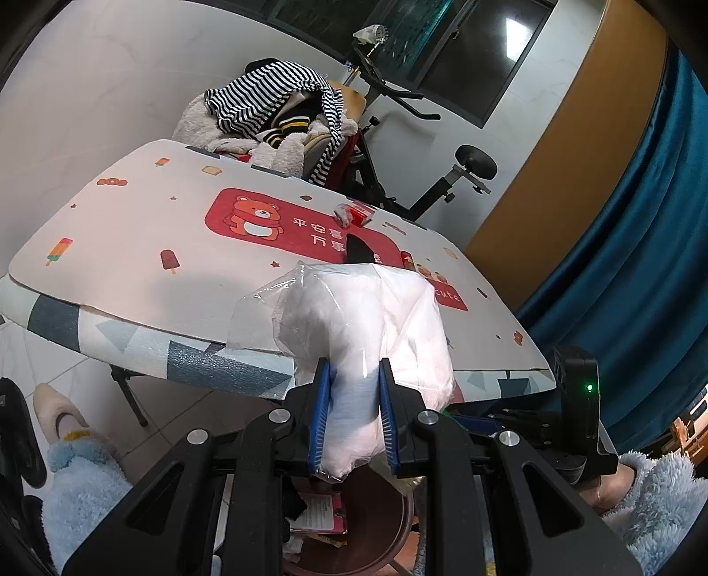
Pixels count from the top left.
At what distance from the camera does the surface at (336,296) appear? Round it. 5 inches
Compute the depth of the surface at (498,329) in camera coordinates. Round it. 21 inches
Tell me how far into the scene the surface at (300,89) sits, measured from the camera. Round it. 29 inches
